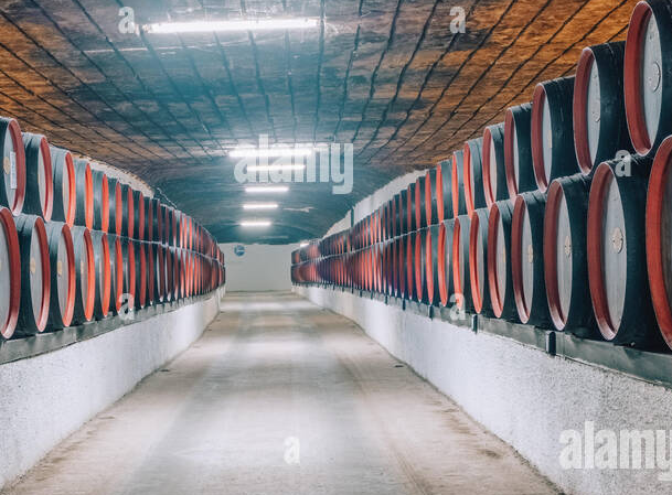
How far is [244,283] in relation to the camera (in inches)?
2013

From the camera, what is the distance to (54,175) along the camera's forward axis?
24.0ft

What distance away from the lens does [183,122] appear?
1182 cm

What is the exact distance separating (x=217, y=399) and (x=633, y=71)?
5.85 metres

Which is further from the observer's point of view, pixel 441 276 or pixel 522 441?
pixel 441 276

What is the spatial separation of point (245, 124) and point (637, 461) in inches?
345

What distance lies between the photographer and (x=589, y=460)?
4682mm

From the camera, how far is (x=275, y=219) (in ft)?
119

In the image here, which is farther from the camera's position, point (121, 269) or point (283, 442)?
point (121, 269)

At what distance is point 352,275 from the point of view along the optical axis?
790 inches

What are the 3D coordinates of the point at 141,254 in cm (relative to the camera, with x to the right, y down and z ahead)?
(-221, 7, 1067)

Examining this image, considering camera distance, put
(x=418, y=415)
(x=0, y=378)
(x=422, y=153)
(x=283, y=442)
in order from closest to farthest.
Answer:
1. (x=0, y=378)
2. (x=283, y=442)
3. (x=418, y=415)
4. (x=422, y=153)

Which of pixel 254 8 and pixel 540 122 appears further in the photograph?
pixel 254 8

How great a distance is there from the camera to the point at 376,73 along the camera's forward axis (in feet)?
29.7

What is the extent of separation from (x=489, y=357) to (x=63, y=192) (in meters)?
3.53

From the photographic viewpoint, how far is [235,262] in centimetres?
5123

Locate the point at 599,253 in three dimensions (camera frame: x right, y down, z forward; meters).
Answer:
(1.23, 0.02, 4.49)

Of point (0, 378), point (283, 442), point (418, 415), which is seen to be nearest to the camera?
point (0, 378)

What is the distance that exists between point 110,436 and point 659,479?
4.40 metres

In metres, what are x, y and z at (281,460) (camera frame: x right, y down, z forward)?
(-0.35, 1.34, 6.03)

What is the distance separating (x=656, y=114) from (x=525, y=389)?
255 cm

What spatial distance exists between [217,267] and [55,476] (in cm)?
2311

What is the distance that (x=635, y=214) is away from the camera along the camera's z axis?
3.98 m
